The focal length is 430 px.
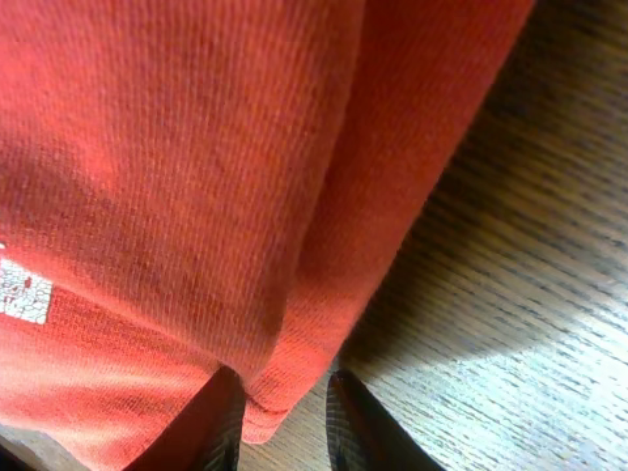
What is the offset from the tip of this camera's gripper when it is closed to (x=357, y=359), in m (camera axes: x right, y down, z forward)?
(0.017, -0.007, 0.002)

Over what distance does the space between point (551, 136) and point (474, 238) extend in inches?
0.78

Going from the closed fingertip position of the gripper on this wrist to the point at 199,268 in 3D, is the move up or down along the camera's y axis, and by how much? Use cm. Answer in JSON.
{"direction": "up", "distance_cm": 2.9}

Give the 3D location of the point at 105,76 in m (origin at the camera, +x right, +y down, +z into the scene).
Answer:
(-0.032, -0.024, 0.062)

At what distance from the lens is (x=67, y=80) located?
0.06 m

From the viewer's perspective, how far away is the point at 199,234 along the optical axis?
72 millimetres

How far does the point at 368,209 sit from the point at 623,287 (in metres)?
0.04

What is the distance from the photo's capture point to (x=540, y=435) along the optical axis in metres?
0.09

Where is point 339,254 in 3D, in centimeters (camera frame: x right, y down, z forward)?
(0.4, 0.3, 7.6)

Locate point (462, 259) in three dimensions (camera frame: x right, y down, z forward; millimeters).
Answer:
(26, 4, 77)

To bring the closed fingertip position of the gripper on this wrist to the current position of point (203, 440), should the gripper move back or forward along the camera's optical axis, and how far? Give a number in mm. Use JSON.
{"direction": "back", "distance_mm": 34}

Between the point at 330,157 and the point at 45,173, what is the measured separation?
2.02 inches

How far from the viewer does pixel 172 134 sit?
0.213 feet

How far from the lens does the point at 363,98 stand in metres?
0.06

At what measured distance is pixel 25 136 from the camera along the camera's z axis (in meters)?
0.07

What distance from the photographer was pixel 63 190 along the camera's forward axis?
73mm

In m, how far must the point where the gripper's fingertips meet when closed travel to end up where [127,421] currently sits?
0.04

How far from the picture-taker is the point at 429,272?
0.08 metres

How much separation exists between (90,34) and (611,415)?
10.9 cm

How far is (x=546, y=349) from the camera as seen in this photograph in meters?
0.08

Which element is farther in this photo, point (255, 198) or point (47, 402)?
point (47, 402)

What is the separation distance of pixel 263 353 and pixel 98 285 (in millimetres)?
35

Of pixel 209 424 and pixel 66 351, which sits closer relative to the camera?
pixel 209 424
